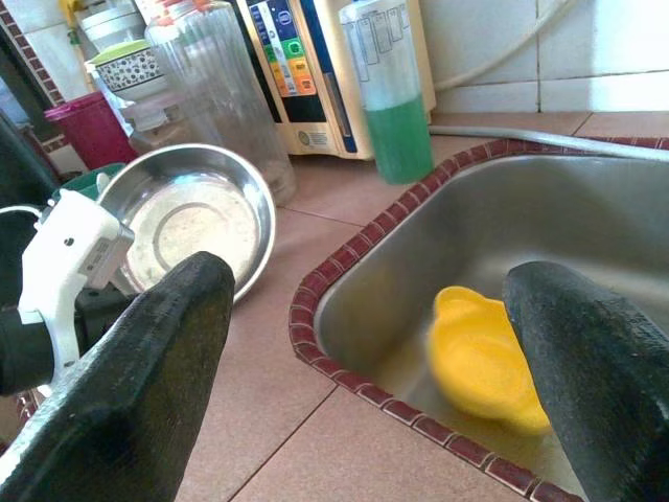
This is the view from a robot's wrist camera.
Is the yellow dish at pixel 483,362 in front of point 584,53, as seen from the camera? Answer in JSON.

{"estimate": true}

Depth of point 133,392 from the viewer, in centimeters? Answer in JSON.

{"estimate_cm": 5.7}

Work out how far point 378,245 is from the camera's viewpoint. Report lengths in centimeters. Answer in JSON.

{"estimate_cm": 38.3}

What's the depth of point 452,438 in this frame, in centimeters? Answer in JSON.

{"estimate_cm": 20.2}

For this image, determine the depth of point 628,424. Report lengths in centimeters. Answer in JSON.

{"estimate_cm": 6.2}

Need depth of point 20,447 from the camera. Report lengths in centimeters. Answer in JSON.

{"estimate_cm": 5.1}

